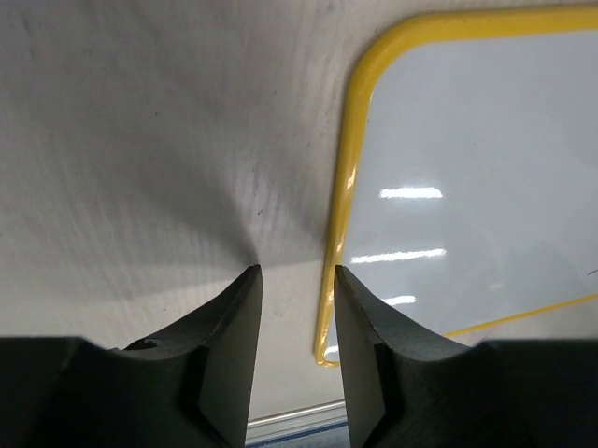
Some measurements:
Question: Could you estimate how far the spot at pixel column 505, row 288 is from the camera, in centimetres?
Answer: Approx. 22.0 cm

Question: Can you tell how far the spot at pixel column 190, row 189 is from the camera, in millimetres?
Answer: Approx. 115 mm

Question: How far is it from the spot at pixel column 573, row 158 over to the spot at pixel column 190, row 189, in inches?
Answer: Approx. 5.9 in

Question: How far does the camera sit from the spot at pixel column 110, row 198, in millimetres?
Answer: Approx. 110 mm

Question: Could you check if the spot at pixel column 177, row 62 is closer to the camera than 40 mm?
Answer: No

